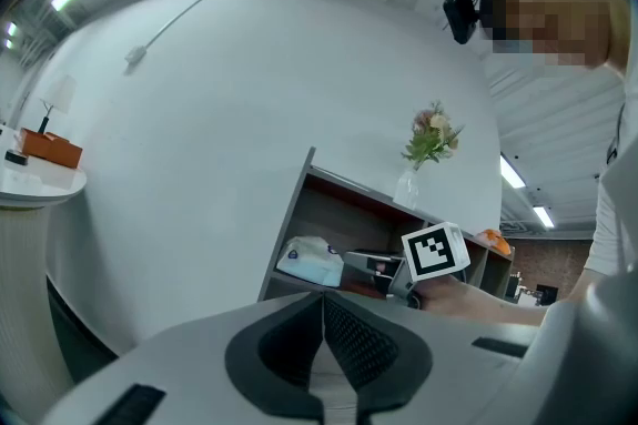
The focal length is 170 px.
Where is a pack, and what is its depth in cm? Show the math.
Position in the image: (311, 261)
Opposite edges: (283, 249), (342, 268)
Size in pixels = √((342 − 283)² + (268 − 249)²) = 62 px
Physical size ≈ 12.6 cm
Distance from the camera = focal length × physical size / size in pixels = 170 × 12.6 / 62 = 34.5 cm
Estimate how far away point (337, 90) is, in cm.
52.7
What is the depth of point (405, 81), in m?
0.59
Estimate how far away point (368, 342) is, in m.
0.06
